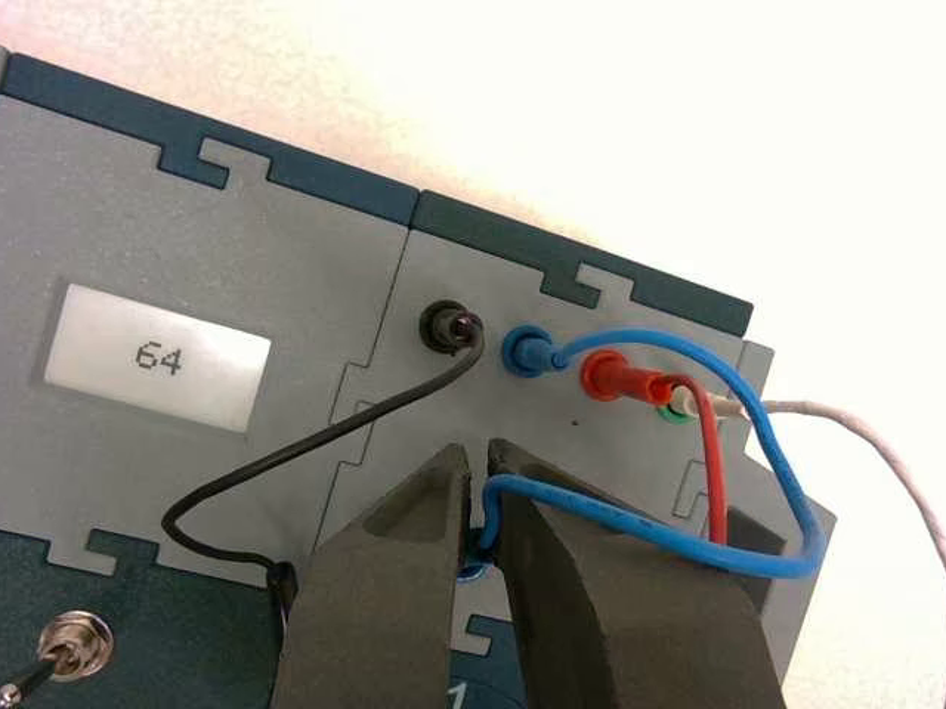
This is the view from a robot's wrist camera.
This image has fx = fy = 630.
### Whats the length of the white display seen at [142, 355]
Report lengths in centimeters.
4.9 centimeters

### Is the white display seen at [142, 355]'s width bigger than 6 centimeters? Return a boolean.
false

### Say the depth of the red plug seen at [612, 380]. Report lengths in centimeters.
16.5 centimeters

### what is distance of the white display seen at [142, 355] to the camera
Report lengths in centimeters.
15.5 centimeters

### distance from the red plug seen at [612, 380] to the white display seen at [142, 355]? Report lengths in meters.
0.119 meters

